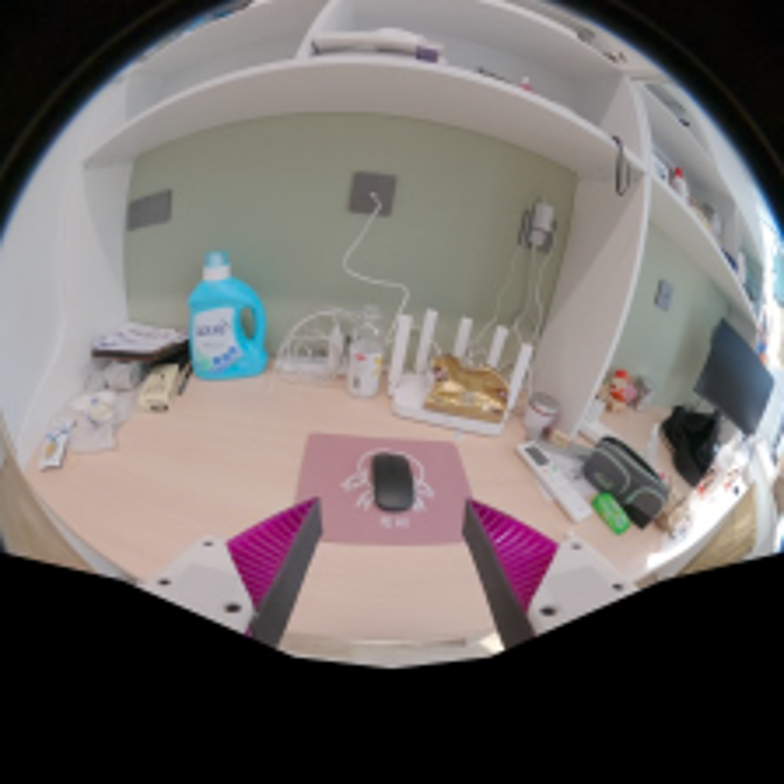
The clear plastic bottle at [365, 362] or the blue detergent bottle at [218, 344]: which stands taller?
blue detergent bottle
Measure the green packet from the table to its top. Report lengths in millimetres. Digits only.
26
